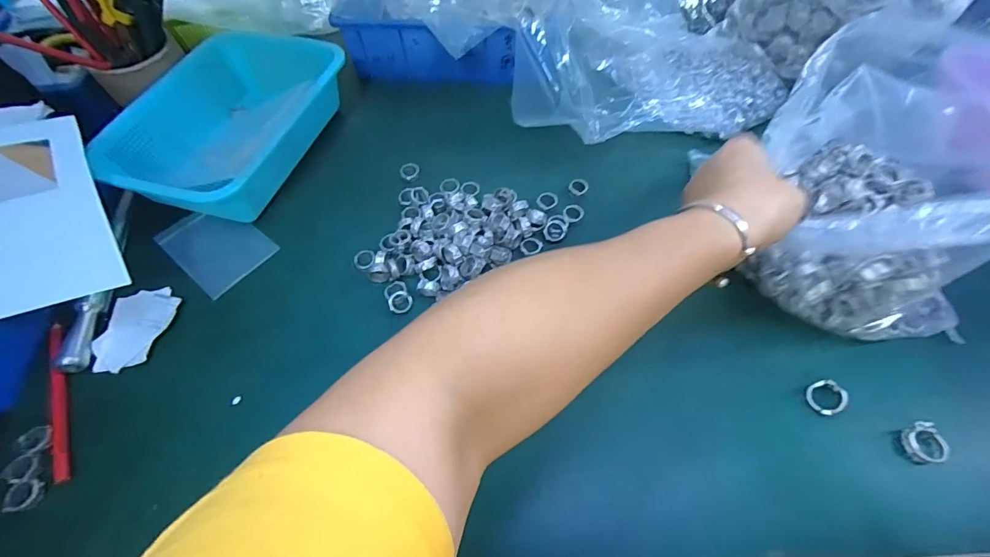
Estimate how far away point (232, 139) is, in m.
0.466
